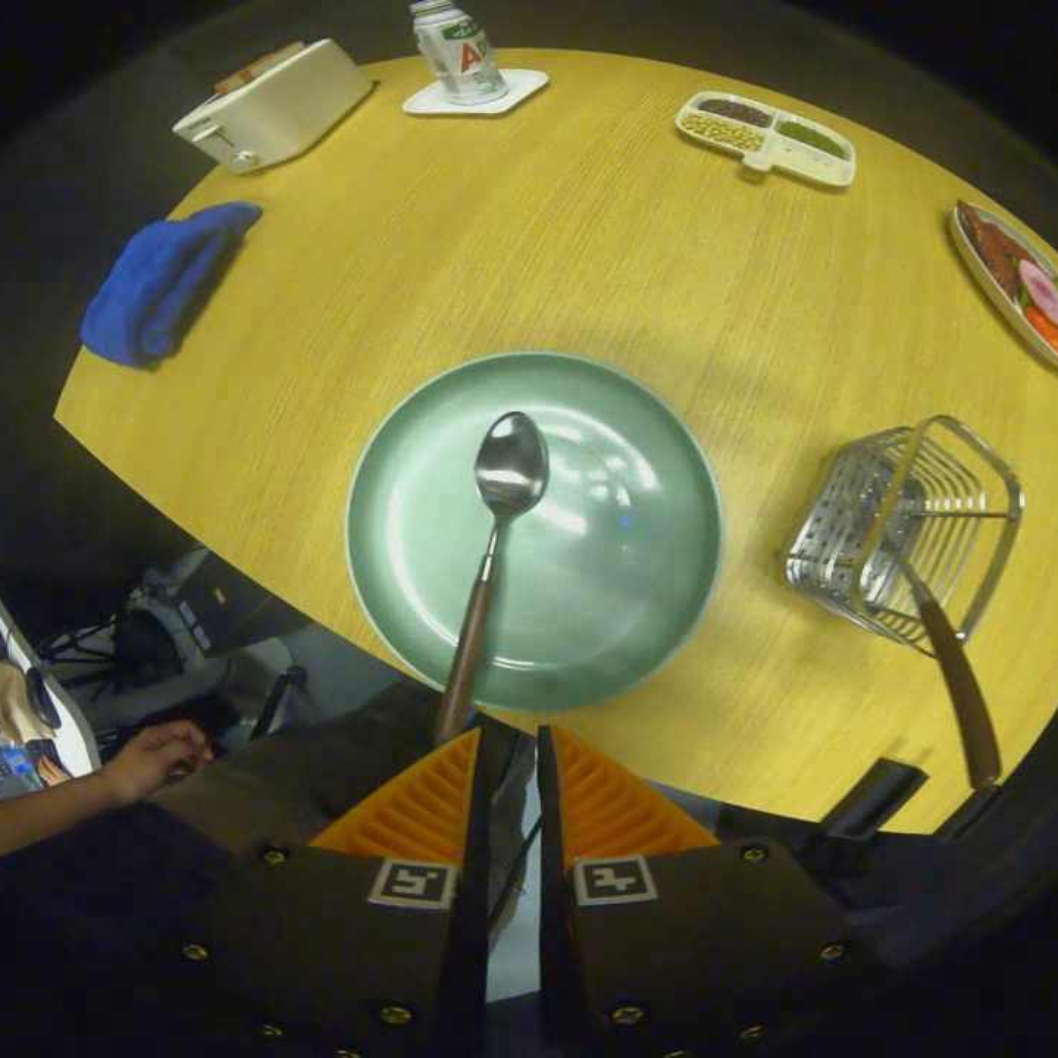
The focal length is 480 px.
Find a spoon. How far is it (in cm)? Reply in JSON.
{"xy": [513, 453], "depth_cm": 26.2}
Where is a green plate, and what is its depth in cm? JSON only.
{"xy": [610, 548], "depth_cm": 26.4}
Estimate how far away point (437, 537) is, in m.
0.278
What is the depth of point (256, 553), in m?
0.312
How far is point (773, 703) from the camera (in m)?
0.259
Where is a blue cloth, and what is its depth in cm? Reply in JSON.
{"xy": [174, 259], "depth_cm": 23.6}
